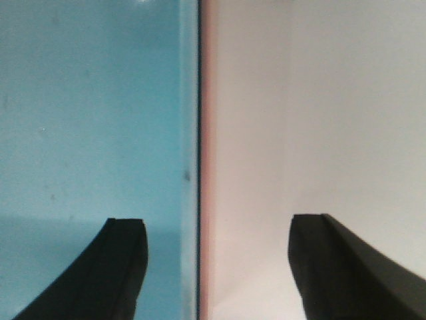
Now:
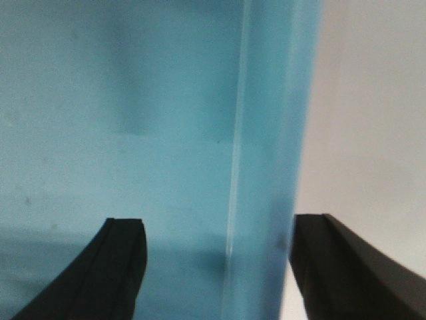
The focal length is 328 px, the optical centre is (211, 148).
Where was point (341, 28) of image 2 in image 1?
[286, 63]
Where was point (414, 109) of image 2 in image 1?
[347, 122]
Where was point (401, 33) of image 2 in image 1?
[331, 65]
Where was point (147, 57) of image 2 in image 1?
[141, 91]
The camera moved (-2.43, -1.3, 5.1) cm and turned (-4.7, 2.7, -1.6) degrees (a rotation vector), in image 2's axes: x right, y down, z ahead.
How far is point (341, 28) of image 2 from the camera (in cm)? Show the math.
In image 1: (286, 63)
Lens distortion: small
With the camera's turn undone = (286, 63) rotated by (4.7, -2.7, 1.6) degrees = (274, 37)
Parallax in x = 274 - 341 = -67 px
Pixels from centre = 274 - 211 = 63 px
Depth = (focal length * move right - pixels from centre * move ahead) / parallax = (328 * (-2.43) - 63 * 5.1) / (-67) = (-797.04 - 321.3) / (-67) = -1118.34 / (-67) = 16.7 cm
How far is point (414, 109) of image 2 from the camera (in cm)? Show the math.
In image 1: (347, 122)
Lens distortion: small
With the camera's turn undone = (347, 122) rotated by (4.7, -2.7, 1.6) degrees = (331, 99)
Parallax in x = 331 - 414 = -83 px
Pixels from centre = 331 - 211 = 120 px
Depth = (focal length * move right - pixels from centre * move ahead) / parallax = (328 * (-2.43) - 120 * 5.1) / (-83) = (-797.04 - 612) / (-83) = -1409.04 / (-83) = 17.0 cm
